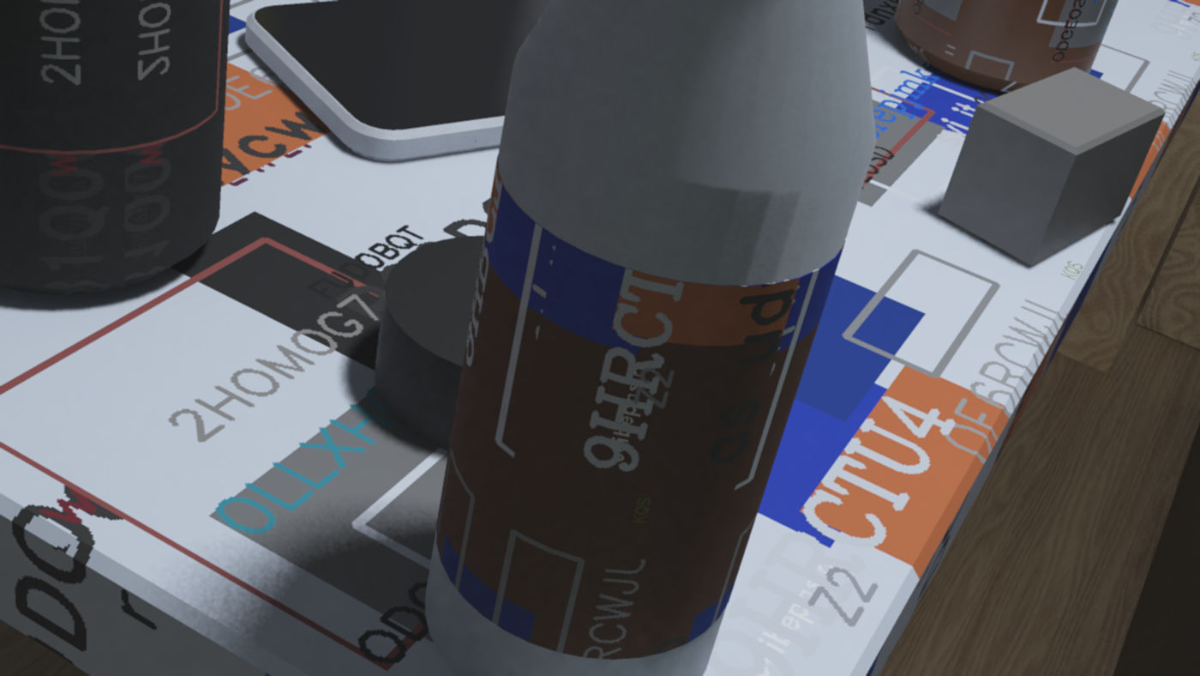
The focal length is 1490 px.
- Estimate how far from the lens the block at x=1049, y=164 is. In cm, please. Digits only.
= 35.2
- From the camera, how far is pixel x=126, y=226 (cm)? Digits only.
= 27.4
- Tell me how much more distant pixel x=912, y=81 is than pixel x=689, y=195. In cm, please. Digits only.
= 28.2
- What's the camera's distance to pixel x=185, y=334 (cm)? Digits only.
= 28.0
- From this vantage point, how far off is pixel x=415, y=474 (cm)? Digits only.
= 25.9
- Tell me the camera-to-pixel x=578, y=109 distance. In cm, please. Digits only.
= 17.1
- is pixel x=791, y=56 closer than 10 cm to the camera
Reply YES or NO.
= NO.
